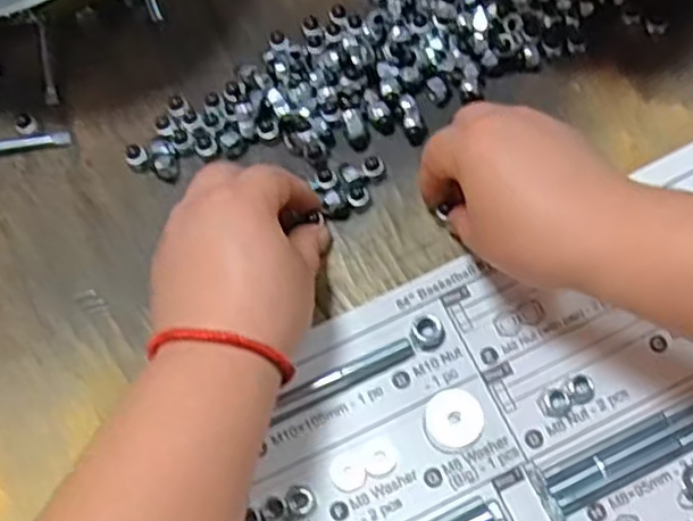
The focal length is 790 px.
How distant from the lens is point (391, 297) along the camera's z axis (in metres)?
0.420

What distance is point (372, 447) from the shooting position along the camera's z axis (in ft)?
1.280

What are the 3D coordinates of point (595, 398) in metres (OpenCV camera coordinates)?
(0.126, 0.069, 0.384)

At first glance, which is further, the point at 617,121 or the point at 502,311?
the point at 617,121

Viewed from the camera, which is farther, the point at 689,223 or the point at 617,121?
the point at 617,121

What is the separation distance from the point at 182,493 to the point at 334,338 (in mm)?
141

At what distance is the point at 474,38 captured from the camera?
46.3 cm

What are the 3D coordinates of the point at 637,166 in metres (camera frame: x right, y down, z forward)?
(0.165, -0.053, 0.439)

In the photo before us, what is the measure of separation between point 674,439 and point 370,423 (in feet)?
0.490

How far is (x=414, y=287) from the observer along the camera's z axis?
0.422 metres

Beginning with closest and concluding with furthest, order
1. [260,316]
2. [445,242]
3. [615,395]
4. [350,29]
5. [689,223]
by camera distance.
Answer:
1. [689,223]
2. [260,316]
3. [615,395]
4. [445,242]
5. [350,29]

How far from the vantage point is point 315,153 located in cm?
45.4

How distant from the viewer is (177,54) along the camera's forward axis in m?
0.504

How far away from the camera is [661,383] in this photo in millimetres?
381

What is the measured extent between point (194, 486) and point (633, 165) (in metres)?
0.296

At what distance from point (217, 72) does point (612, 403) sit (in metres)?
0.298

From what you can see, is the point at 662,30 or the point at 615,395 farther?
the point at 662,30

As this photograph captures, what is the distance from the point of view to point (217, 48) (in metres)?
0.506

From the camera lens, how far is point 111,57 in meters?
0.508

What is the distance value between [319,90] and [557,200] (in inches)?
7.27

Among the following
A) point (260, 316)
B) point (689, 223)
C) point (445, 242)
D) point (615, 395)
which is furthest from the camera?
point (445, 242)

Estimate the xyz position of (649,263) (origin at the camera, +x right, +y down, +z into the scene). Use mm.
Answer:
(120, 1, 305)

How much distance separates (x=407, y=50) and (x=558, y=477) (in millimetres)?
256
